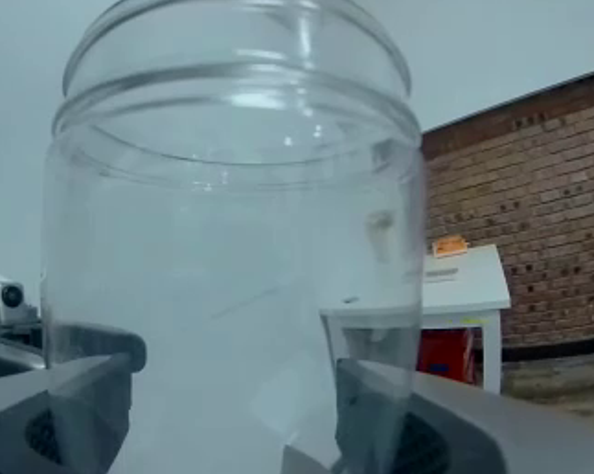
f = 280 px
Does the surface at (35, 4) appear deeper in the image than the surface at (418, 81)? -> No
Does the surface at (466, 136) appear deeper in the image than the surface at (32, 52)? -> Yes
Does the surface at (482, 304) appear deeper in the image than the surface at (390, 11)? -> No
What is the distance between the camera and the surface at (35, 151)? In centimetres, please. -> Approximately 36.8cm
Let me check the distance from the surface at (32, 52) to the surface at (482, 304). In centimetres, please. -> Approximately 125.4cm
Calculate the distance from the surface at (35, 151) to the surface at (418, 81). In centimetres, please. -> Approximately 171.0cm
